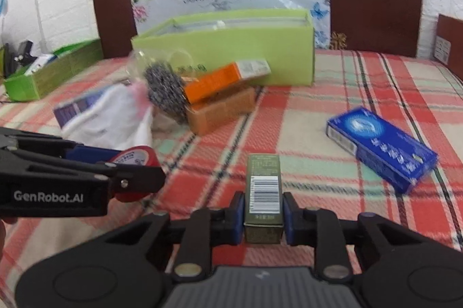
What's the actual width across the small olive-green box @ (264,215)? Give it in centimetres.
I'd estimate 1.8 cm.
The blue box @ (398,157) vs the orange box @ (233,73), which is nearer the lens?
The blue box, by the look of it.
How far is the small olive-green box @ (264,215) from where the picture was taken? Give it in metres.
Around 0.118 m.
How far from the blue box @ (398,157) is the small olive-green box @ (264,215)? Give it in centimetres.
roughly 14.0 cm
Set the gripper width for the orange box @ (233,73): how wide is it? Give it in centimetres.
2.0 cm or so.
